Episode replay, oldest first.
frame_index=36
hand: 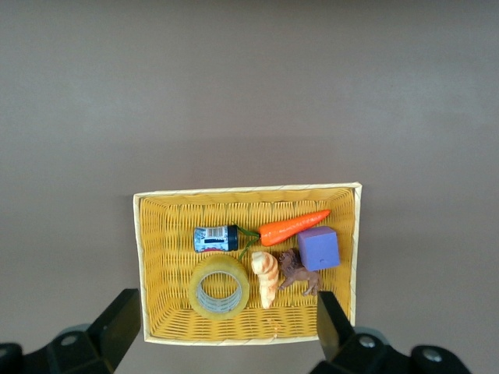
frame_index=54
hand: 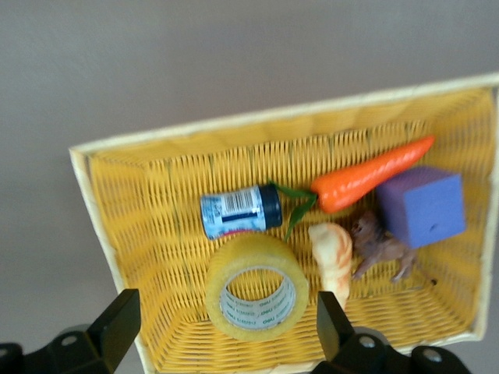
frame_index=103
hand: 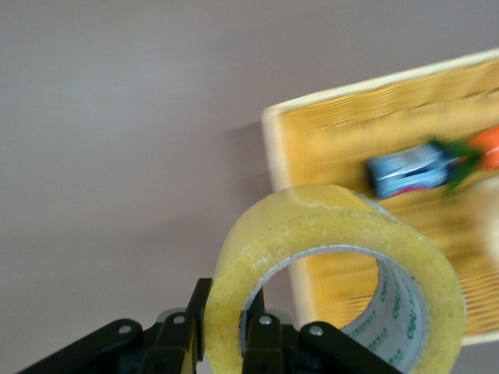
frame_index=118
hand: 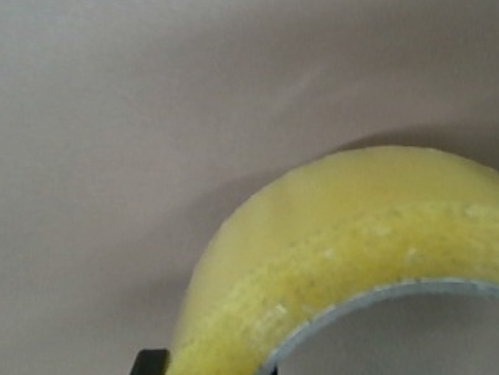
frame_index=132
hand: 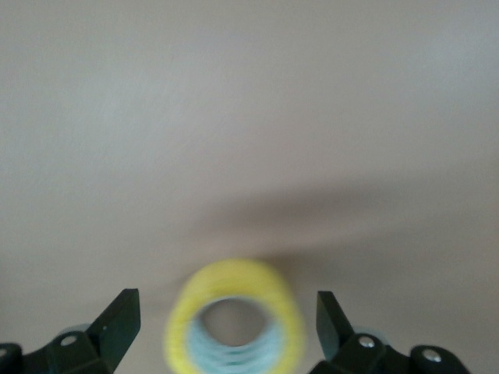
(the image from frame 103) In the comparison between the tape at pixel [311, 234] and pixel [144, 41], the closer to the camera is the tape at pixel [311, 234].
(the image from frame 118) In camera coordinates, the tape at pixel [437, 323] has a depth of 8.2 inches.
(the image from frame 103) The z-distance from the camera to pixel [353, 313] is 14.3 inches.
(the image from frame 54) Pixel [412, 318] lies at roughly 14.2 inches from the camera.
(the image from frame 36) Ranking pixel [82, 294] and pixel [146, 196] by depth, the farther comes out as pixel [82, 294].
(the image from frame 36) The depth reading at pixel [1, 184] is 21.7 inches.
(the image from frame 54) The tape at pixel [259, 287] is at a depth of 14.8 inches.
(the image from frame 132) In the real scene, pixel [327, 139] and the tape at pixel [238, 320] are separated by 7.8 inches, point to point.
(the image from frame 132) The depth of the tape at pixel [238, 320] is 11.8 inches.
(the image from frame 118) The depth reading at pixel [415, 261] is 4.7 inches.
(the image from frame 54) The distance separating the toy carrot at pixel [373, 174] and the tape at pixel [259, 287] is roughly 7.5 inches.
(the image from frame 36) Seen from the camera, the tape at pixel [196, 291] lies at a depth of 21.4 inches.
